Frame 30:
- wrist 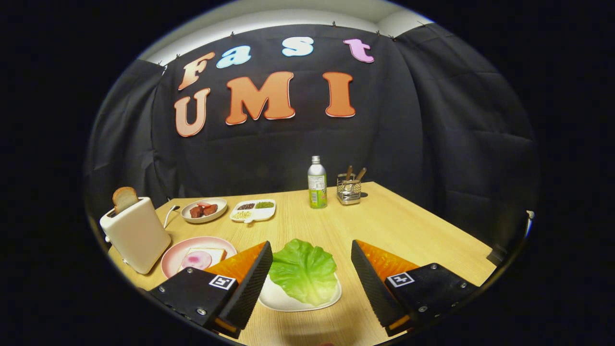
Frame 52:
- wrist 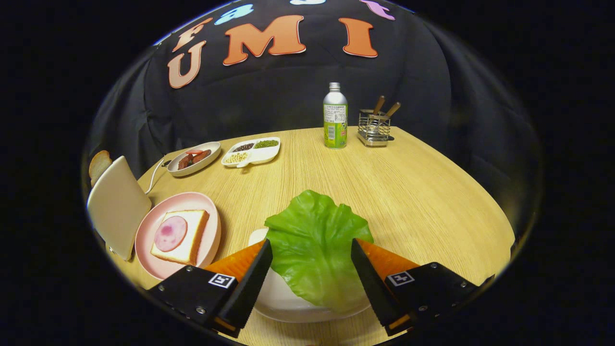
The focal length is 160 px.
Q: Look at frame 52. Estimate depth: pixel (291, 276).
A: ~12 centimetres
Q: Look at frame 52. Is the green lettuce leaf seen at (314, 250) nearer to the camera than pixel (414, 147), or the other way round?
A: the green lettuce leaf seen at (314, 250)
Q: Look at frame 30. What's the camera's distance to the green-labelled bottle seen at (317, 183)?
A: ~53 centimetres
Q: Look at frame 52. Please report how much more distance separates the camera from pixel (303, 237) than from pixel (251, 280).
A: ~7 centimetres
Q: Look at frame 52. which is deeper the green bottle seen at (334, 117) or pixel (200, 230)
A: the green bottle seen at (334, 117)
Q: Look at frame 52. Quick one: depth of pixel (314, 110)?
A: ~64 centimetres
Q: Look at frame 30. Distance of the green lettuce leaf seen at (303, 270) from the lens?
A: ~22 centimetres
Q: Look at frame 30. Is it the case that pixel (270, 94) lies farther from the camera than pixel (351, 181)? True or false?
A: true
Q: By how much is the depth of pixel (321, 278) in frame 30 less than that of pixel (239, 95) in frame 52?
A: 38 centimetres
